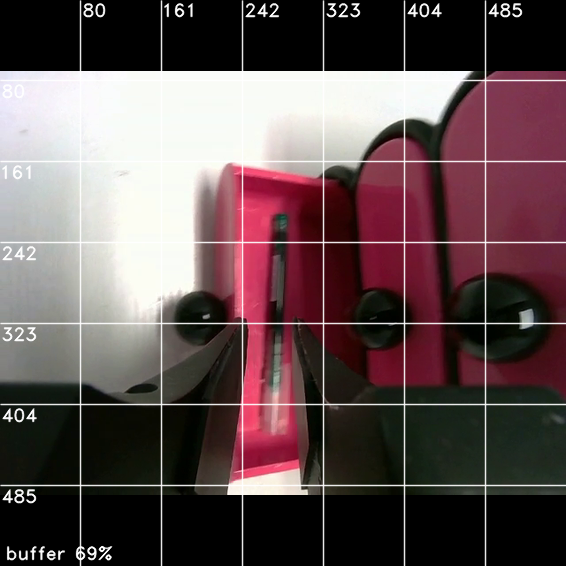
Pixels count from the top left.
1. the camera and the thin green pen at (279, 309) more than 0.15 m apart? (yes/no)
yes
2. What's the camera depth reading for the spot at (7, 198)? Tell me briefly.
I'd say 0.183 m.
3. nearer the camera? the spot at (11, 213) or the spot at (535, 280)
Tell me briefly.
Looks like the spot at (535, 280).
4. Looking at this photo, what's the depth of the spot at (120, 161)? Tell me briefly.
0.209 m.
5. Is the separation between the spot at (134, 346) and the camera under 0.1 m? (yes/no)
no
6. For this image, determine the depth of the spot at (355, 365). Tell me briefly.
Roughly 0.239 m.
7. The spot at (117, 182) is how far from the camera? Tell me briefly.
Roughly 0.207 m.
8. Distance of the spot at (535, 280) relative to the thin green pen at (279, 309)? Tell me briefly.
Best guess: 0.146 m.
